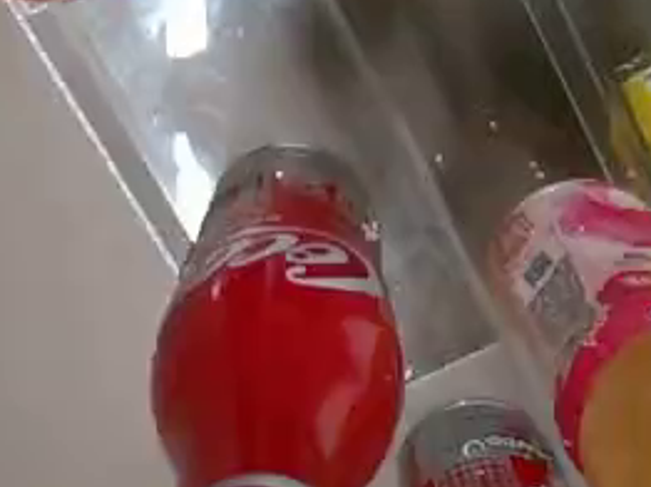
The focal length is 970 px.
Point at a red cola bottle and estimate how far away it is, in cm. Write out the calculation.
Location: (279, 364)
Edges: (160, 433), (393, 433)
Apparent size = 393 − 160 = 233 px
Actual size ≈ 4.3 cm
Distance from the camera = focal length × actual size / apparent size = 970 × 4.3 / 233 = 17.9 cm
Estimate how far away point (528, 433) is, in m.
0.298
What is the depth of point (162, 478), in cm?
50.4
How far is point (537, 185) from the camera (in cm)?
44.2
